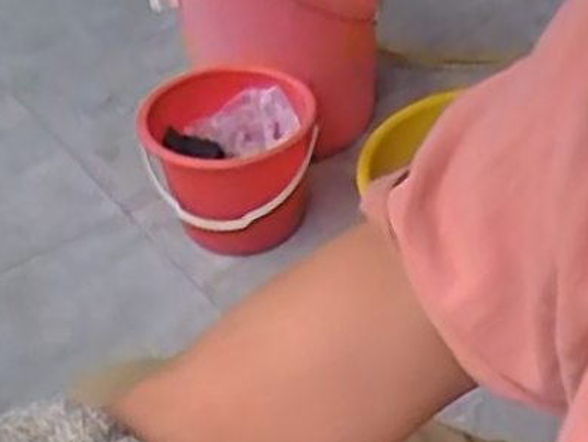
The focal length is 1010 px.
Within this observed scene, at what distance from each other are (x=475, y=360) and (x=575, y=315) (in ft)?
0.336

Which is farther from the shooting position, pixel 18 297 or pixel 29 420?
pixel 18 297

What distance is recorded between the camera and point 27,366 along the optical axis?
1.309 metres

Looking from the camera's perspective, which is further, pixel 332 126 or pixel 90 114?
pixel 90 114

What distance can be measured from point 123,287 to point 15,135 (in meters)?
0.422

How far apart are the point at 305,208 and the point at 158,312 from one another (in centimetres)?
27.2

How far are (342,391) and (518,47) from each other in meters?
1.597

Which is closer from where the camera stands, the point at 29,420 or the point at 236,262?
the point at 29,420

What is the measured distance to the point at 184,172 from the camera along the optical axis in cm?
128.7

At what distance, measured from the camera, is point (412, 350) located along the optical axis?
39.8 centimetres

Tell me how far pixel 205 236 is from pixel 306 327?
1.026m

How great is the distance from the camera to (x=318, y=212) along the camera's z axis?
1.500 m

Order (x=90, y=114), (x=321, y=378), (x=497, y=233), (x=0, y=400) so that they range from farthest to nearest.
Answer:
(x=90, y=114)
(x=0, y=400)
(x=321, y=378)
(x=497, y=233)

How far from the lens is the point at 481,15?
1950 millimetres

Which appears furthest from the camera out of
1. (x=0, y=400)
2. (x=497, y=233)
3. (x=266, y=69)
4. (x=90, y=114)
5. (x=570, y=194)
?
(x=90, y=114)

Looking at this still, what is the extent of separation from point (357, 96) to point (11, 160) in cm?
55.4

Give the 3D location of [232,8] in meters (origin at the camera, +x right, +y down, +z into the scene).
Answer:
(-0.081, -0.281, 1.368)

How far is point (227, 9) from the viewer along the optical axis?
1366mm

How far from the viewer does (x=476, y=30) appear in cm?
190.7

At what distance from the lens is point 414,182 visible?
392 mm

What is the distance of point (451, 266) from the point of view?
0.364 meters

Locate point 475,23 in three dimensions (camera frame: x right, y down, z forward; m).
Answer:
(0.345, -0.375, 1.924)

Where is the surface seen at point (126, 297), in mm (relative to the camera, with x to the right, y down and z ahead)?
(-223, 103, 1364)
